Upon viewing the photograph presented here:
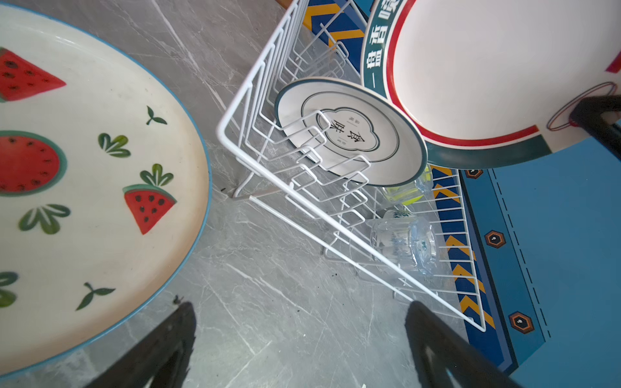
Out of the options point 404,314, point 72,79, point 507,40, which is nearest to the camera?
point 72,79

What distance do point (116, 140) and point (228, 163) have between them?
10.1cm

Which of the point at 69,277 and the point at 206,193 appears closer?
the point at 69,277

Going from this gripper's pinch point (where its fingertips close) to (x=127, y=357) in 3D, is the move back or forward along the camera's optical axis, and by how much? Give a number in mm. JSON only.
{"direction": "back", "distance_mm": 30}

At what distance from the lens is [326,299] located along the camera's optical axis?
0.294 meters

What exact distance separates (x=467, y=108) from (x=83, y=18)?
0.369 meters

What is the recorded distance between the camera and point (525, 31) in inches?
7.16

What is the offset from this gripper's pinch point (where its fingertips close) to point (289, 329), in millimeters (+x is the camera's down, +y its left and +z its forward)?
(98, 14, 153)

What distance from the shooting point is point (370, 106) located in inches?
8.09

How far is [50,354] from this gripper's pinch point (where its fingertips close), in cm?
14.2

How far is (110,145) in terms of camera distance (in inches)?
6.49

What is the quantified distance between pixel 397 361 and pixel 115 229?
0.427 m

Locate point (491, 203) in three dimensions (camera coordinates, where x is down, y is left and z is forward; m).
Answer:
(0.036, -0.558, 0.639)

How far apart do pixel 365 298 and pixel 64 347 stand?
335mm

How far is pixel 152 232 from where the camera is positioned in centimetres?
16.7

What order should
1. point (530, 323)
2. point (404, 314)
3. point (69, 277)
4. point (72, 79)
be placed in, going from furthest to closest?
point (530, 323)
point (404, 314)
point (72, 79)
point (69, 277)

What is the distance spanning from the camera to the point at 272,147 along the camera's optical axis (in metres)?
0.300

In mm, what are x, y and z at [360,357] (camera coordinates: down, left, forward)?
(222, -83, 309)

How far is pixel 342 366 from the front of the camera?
0.930 ft

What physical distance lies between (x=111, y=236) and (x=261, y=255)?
0.135 m

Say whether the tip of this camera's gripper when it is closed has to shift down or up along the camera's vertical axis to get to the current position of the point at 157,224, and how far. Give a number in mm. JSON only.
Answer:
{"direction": "up", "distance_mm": 26}

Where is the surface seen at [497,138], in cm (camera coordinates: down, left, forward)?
(-4.7, -19.1, 21.2)

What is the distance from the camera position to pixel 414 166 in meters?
0.238

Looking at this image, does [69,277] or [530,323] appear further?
[530,323]

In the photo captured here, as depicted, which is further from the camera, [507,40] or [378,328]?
[378,328]

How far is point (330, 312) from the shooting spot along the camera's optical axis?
0.293 meters

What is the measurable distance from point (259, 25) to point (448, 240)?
758 mm
